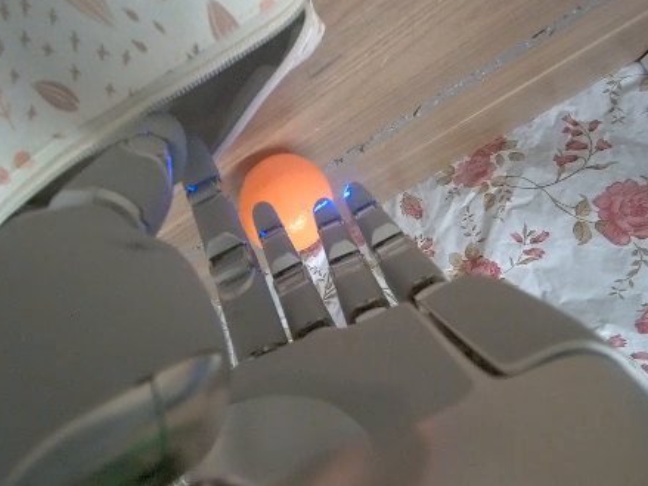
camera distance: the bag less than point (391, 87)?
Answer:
Yes.
